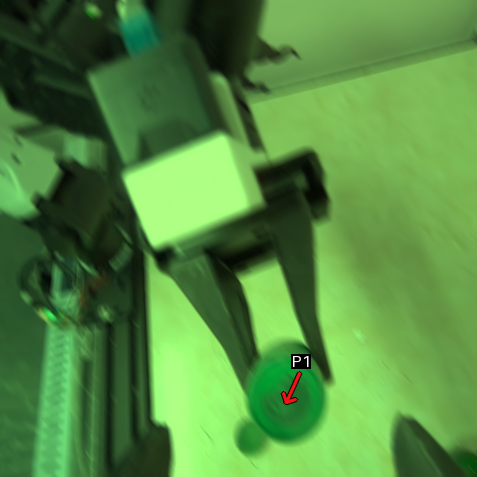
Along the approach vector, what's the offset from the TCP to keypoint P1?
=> 3.0cm
